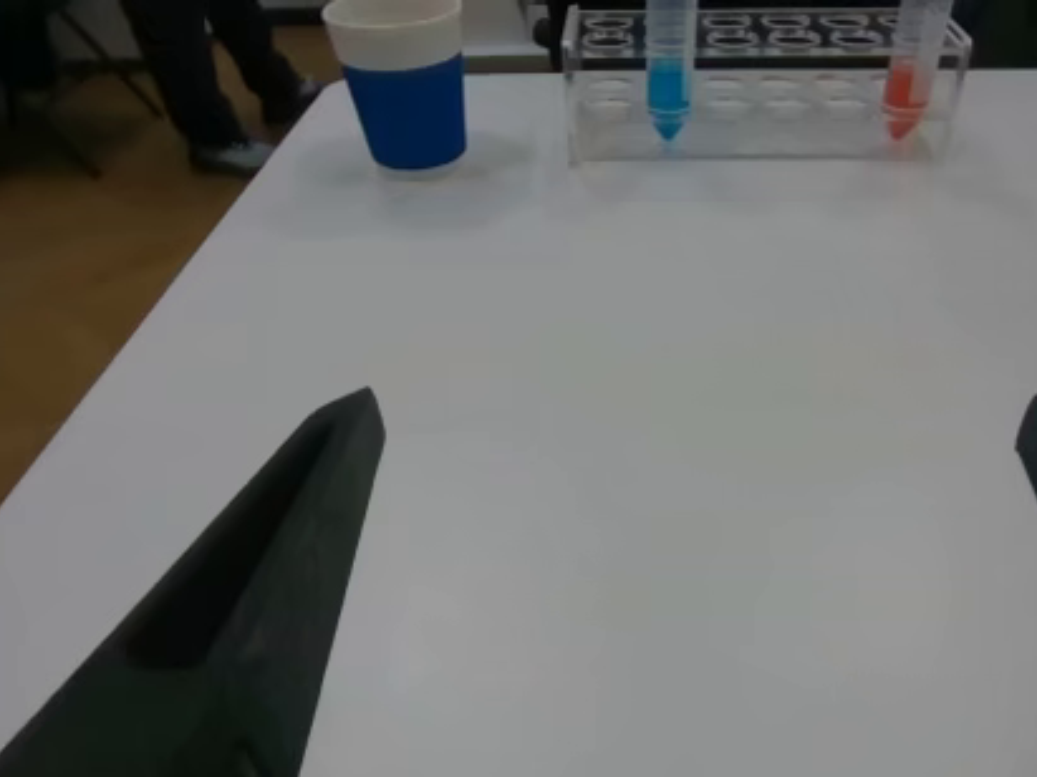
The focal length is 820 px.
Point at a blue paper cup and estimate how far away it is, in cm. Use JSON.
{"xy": [394, 36], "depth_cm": 43.4}
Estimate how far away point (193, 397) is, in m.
0.35
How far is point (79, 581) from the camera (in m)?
0.28
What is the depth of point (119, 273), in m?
1.79
